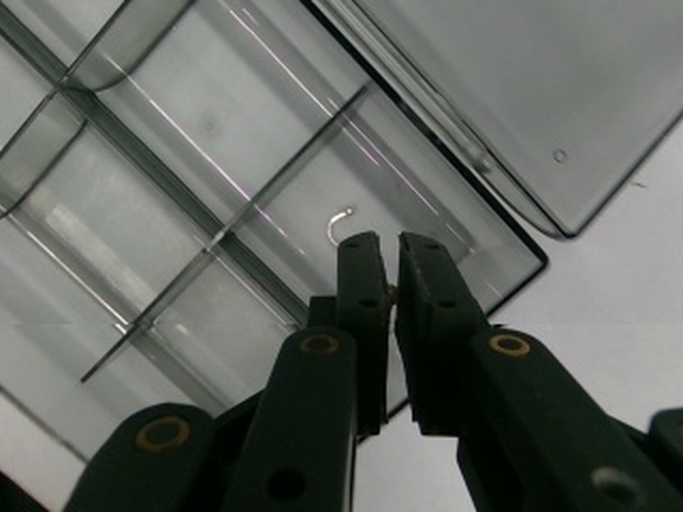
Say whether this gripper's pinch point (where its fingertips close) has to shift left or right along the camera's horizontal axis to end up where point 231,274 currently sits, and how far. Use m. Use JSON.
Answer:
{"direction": "left", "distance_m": 0.048}

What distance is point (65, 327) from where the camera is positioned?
0.165m

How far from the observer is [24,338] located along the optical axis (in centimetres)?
16.6

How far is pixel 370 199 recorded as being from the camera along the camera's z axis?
15.0cm

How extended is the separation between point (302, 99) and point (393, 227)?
0.163ft

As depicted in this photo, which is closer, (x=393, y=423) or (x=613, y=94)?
(x=613, y=94)

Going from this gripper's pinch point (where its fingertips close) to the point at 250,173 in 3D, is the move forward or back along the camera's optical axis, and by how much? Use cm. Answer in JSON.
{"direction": "forward", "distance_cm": 3.8}

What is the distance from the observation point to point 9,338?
167mm

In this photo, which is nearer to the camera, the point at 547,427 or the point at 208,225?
the point at 547,427

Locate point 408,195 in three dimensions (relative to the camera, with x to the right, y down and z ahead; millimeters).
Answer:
(22, -20, 150)

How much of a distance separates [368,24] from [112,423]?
165 millimetres

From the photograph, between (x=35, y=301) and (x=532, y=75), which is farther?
(x=35, y=301)

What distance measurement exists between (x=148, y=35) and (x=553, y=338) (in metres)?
0.164

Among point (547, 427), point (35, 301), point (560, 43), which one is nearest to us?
point (547, 427)

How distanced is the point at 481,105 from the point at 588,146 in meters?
0.036

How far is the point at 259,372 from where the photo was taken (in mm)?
165

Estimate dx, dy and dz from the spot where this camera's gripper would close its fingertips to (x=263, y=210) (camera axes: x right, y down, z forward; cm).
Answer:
(-3.6, -2.1, 4.0)

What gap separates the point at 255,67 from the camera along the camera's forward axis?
5.64 inches

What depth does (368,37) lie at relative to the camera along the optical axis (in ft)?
0.459

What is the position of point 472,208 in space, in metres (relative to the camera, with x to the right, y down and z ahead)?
(0.043, -0.016, 0.150)

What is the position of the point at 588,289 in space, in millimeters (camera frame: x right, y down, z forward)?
(83, 11, 154)

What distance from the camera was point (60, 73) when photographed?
0.473 ft

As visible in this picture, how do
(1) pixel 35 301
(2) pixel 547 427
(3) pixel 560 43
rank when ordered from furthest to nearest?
(1) pixel 35 301 > (3) pixel 560 43 > (2) pixel 547 427

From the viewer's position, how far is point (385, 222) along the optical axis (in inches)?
5.98

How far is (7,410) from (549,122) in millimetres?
216

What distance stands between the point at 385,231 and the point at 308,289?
32 mm

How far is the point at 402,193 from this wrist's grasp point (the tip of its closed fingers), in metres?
0.047
